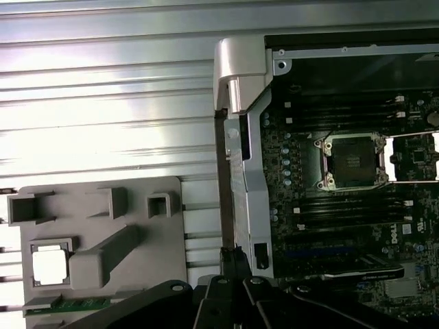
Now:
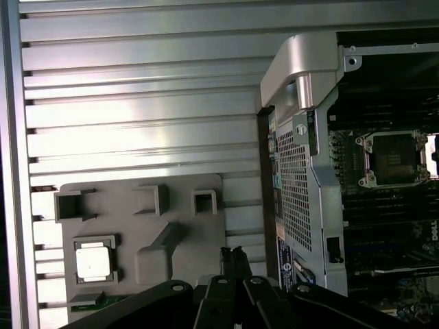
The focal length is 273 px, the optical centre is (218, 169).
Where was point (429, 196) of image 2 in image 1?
[389, 199]
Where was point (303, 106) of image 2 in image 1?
[234, 110]
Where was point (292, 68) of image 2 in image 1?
[221, 72]
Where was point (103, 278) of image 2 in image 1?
[60, 281]
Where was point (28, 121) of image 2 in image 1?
out of view
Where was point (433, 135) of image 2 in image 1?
[391, 138]
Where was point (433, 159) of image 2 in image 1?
[391, 162]
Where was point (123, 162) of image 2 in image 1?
[82, 165]
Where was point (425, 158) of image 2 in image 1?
[384, 161]
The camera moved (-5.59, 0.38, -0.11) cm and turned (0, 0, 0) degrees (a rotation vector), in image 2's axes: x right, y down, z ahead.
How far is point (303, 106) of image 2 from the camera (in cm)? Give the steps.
In image 1: (234, 110)
Lens distortion: small
Corrected for the turn = (234, 110) rotated by (0, 0, 0) degrees = (234, 110)
Shift in x = 234 - 303 = -69 px
Pixels from centre = 234 - 218 = 16 px
Depth = (focal length · move right - pixels from centre · move ahead) / shift = (273 · (-5.59) - 16 · (-0.11)) / (-69) = (-1526.07 - (-1.76)) / (-69) = -1524.31 / (-69) = 22.1 cm
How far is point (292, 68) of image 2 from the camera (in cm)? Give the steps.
In image 1: (221, 72)
Lens distortion: small
Corrected for the turn = (221, 72) rotated by (0, 0, 0) degrees = (221, 72)
Shift in x = 221 - 292 = -71 px
Pixels from centre = 221 - 218 = 3 px
Depth = (focal length · move right - pixels from centre · move ahead) / shift = (273 · (-5.59) - 3 · (-0.11)) / (-71) = (-1526.07 - (-0.33)) / (-71) = -1525.74 / (-71) = 21.5 cm
